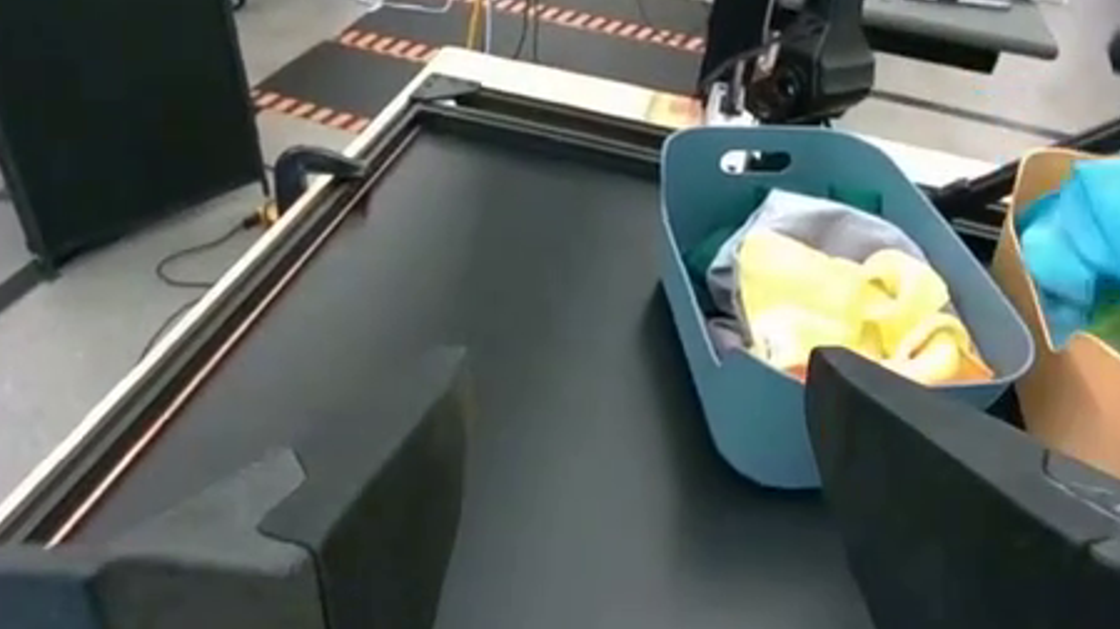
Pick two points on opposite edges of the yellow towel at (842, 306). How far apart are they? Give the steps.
Actual size: about 13.2 cm
Edge pixels: (740, 302), (946, 311)
Size in pixels = sqrt((946 - 740)^2 + (311 - 302)^2) = 206 px
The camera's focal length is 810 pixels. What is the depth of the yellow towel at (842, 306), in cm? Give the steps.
Distance = focal length * actual size / size in pixels = 810 * 13.2 / 206 = 51.9 cm
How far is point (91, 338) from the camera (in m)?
1.671
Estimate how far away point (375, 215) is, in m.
0.706
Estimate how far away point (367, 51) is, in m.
2.850
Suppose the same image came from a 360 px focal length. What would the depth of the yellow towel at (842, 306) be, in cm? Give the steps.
Distance = focal length * actual size / size in pixels = 360 * 13.2 / 206 = 23.1 cm
